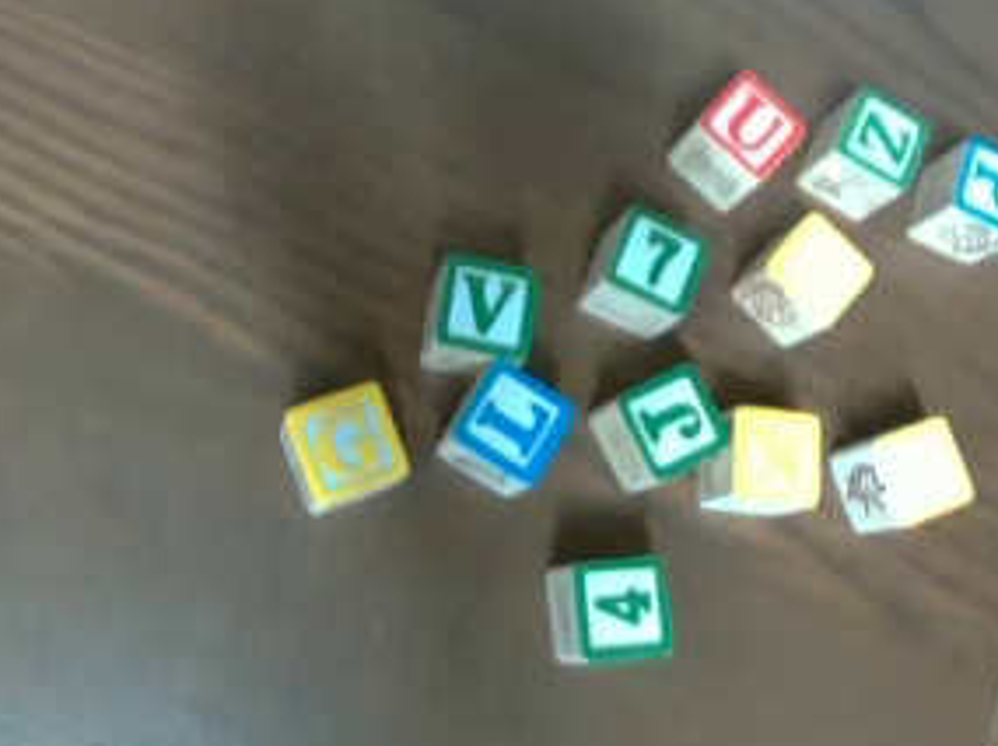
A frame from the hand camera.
The distance from the blue-lettered cube at <513, 422> to the yellow cube at <761, 478> is 8.3 cm.
Relative to the camera, the yellow cube at <761, 478> sits at a depth of 36.6 cm.
The blue-lettered cube at <513, 422> has a width of 3.2 cm.
The block at <341, 436> is approximately 3.2 cm in width.
The yellow cube at <761, 478> is approximately 3.6 cm in width.
From the viewpoint of this photo, the block at <341, 436> is 33.9 cm away.
